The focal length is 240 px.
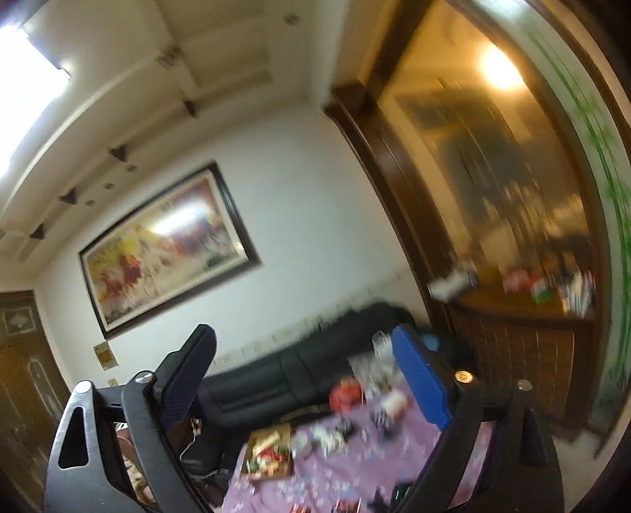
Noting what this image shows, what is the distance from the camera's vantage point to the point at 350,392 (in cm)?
103.3

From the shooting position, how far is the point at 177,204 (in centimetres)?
190.9

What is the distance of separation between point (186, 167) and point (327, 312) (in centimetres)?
179.2

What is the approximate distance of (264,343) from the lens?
1930 millimetres

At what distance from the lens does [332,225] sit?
6.537 ft

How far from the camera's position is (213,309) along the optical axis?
6.272ft

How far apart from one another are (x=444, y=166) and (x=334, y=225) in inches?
39.56

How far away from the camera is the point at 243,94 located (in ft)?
5.352

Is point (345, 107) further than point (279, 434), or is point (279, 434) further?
point (345, 107)

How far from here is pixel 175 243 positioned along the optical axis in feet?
6.235

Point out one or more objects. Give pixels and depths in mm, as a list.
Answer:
- framed painting (166, 245): 1894 mm
- black sofa (276, 379): 1659 mm

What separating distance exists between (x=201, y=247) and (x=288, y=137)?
121.8cm

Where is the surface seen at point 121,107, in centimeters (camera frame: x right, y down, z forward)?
(-123.4, -102.2, 105.2)

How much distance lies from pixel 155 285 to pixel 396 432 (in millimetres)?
2096

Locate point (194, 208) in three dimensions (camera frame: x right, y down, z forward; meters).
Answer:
(-0.943, -0.436, 1.918)

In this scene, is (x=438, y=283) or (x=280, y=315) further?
(x=280, y=315)

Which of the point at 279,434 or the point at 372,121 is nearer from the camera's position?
the point at 279,434

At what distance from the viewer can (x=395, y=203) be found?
66.31 inches
